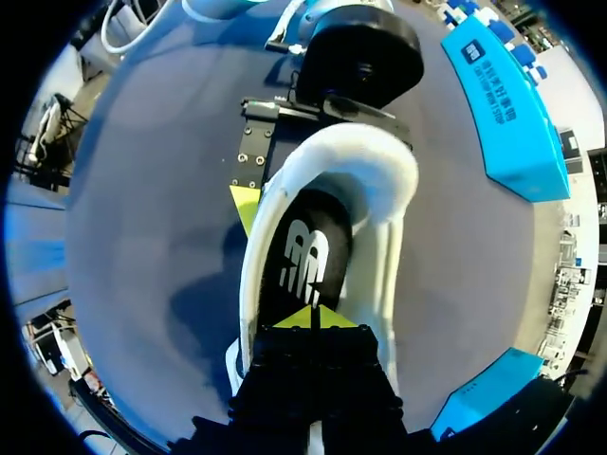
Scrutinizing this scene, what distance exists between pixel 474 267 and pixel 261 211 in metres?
0.29

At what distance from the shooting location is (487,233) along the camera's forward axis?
0.737 ft

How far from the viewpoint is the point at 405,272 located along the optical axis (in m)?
0.19

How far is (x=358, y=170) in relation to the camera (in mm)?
65

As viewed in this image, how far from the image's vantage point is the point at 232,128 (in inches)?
6.12

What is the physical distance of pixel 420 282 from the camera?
0.637ft

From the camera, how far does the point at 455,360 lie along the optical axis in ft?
0.71

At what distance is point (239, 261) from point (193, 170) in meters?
0.09

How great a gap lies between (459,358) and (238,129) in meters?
0.44

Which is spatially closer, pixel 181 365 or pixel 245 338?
pixel 245 338

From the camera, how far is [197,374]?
0.14m

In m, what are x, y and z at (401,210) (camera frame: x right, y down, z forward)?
(0.035, -0.009, 0.076)

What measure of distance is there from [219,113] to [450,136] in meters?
0.29

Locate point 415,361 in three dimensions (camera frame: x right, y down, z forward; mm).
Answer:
(129, 168, 197)

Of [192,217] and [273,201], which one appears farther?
[192,217]

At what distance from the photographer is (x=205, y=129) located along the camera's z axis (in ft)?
0.49

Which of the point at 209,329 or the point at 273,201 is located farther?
the point at 209,329
